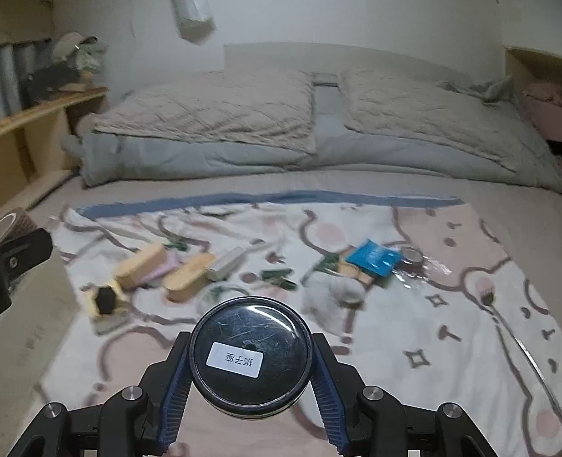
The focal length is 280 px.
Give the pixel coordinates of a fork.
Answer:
(529, 359)

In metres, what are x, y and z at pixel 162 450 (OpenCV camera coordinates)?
(-0.031, 0.059, 0.053)

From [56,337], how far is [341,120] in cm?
89.6

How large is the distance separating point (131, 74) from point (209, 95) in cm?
52.0

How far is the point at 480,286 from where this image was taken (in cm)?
34.7

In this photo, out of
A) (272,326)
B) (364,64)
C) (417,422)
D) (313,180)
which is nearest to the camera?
(417,422)

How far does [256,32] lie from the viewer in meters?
0.94

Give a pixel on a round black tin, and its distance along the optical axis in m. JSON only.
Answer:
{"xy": [251, 358], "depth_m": 0.092}

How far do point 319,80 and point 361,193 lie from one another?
1.967 ft

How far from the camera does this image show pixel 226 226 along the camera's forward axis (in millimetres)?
471

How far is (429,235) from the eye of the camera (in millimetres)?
468

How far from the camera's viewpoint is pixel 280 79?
2.947ft

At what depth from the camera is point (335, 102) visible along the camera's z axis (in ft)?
3.09

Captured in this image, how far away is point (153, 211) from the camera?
51.7 centimetres

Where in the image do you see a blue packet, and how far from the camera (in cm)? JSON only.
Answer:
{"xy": [373, 258], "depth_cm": 37.3}

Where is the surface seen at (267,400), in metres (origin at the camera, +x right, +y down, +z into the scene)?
(-0.004, 0.057, 0.081)

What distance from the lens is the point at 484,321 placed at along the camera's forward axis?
0.29m

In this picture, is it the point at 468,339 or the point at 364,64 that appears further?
the point at 364,64

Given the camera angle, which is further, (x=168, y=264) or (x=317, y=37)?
(x=317, y=37)

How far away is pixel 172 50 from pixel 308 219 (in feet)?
3.31
